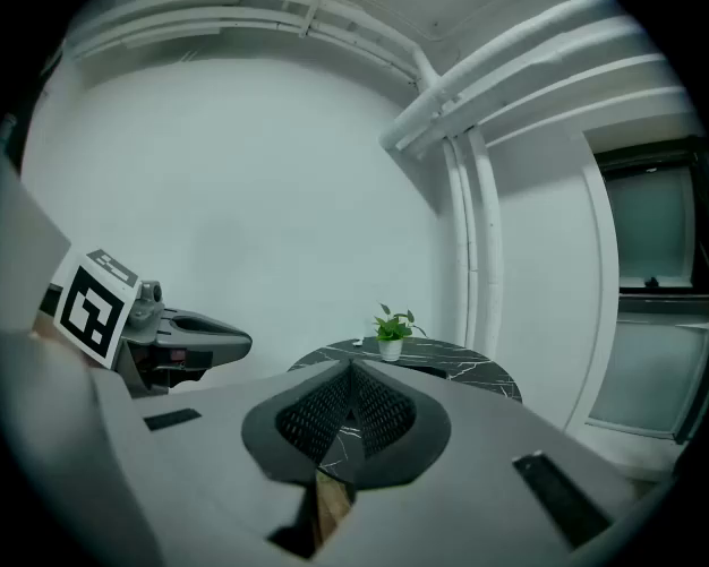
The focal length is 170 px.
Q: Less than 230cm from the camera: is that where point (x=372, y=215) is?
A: Yes.
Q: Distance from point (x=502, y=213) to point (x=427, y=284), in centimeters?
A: 67.8
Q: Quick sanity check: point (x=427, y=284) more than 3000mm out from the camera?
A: No.
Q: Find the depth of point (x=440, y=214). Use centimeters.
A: 121.7
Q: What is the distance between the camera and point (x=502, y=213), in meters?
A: 0.783
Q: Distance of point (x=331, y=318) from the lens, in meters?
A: 0.865
